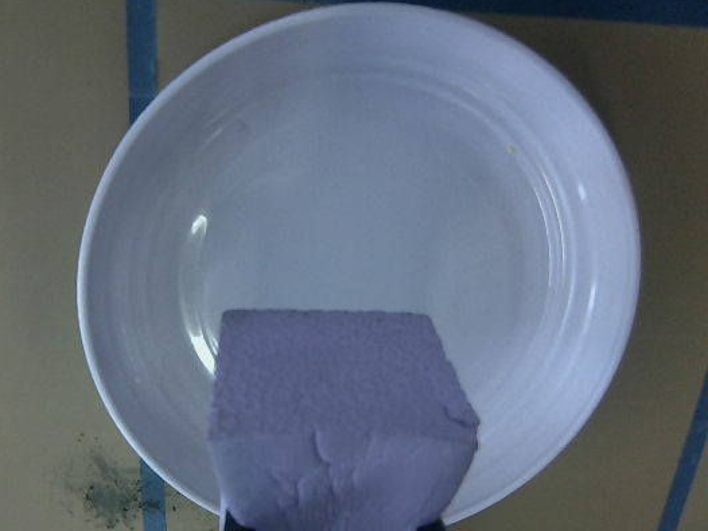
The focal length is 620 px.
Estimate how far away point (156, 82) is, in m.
0.218
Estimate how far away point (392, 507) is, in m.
0.141
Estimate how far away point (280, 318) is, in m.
0.173
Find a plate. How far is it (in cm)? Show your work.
Pixel: (374, 157)
Endpoints: (81, 247), (639, 272)
Apparent size = √((639 − 81)² + (272 − 247)²) = 559 px
Real size ≈ 19.5 cm
Depth = focal length × real size ÷ apparent size = 620 × 19.5 ÷ 559 = 21.6 cm
